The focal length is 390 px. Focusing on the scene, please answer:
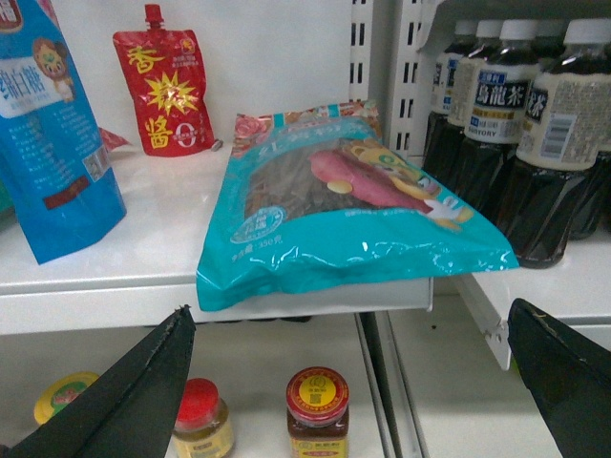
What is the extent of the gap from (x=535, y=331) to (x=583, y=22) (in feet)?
1.006

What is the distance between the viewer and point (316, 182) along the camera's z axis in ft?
1.005

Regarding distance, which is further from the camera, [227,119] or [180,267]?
[227,119]

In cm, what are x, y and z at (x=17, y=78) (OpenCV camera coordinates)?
(-20.0, -10.8, 25.8)

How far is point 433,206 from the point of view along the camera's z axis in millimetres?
287

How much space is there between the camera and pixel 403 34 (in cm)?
51.8

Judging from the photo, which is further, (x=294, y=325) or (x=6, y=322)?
(x=294, y=325)

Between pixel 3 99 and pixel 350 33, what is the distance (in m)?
0.413

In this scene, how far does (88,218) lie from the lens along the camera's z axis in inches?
12.11

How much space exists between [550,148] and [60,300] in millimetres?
395

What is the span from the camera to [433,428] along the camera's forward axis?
495mm

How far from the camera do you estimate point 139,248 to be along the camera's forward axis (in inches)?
12.06

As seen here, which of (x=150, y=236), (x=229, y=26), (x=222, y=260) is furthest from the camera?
(x=229, y=26)

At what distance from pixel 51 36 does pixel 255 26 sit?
0.868 feet

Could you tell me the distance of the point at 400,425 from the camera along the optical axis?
1.661 feet

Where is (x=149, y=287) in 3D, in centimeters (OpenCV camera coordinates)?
(-11.5, 3.5, 27.0)

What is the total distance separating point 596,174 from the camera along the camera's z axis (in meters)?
0.373
